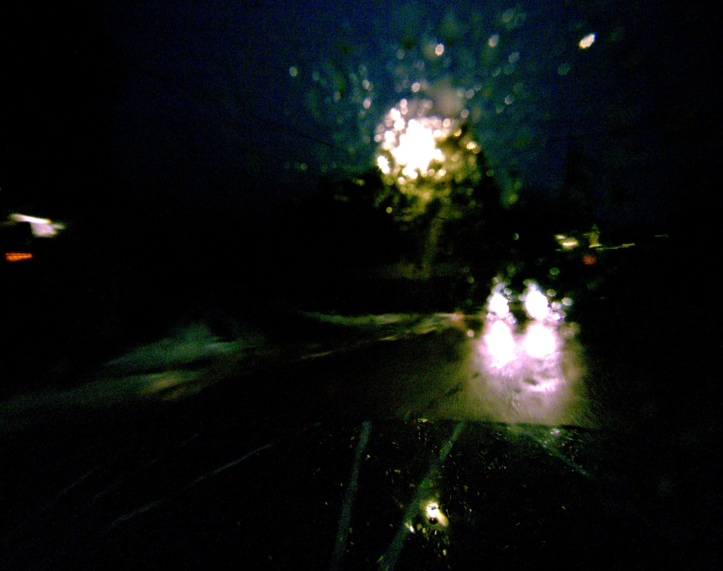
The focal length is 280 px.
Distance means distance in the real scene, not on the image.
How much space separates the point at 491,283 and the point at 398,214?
6821 mm

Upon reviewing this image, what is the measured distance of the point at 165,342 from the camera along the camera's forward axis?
7.84 metres

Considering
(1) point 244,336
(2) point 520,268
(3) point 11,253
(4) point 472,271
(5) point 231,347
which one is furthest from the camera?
(2) point 520,268

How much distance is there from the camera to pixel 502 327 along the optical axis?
8911mm

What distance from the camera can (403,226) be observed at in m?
13.3

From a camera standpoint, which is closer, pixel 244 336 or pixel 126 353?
pixel 126 353

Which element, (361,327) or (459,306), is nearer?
(361,327)

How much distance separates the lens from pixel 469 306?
1454cm

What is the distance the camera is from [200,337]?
27.9ft

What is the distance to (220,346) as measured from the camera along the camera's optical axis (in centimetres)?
784

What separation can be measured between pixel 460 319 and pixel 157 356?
8569 millimetres

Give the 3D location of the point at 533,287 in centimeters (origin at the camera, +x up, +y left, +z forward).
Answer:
(-4, -658, 1055)

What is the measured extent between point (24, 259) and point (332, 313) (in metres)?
9.33

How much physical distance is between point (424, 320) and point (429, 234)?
404cm

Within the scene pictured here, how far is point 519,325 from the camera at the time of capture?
9.63 m

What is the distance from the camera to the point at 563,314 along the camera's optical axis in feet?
37.6

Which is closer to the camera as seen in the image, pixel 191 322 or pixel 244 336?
pixel 244 336

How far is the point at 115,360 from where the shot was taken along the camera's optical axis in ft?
18.2

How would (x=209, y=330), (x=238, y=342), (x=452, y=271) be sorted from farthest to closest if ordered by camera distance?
(x=452, y=271) > (x=209, y=330) > (x=238, y=342)

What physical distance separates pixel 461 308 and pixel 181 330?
1188 centimetres

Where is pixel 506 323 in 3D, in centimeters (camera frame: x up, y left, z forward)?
(-136, -527, 1005)

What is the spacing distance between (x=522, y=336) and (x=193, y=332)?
1169 cm

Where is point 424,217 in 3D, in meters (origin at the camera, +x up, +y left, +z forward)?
(2.70, -2.53, 11.01)
